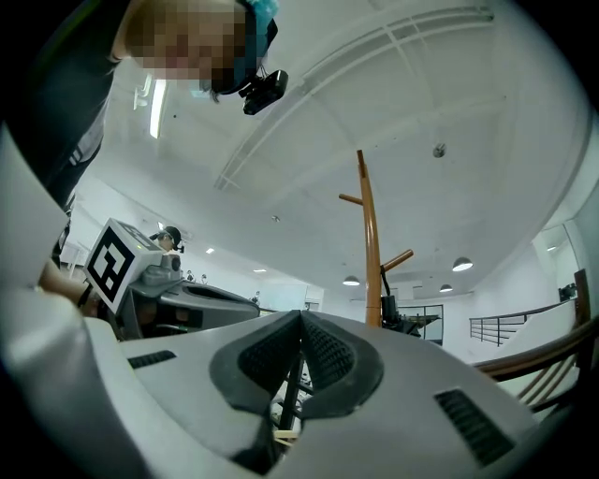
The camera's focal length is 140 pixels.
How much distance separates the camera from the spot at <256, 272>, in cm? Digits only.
610.2

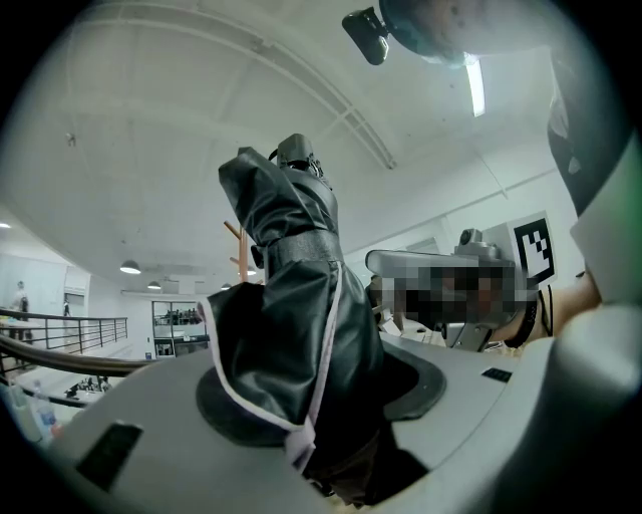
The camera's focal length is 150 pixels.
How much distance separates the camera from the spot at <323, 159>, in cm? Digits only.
247.8

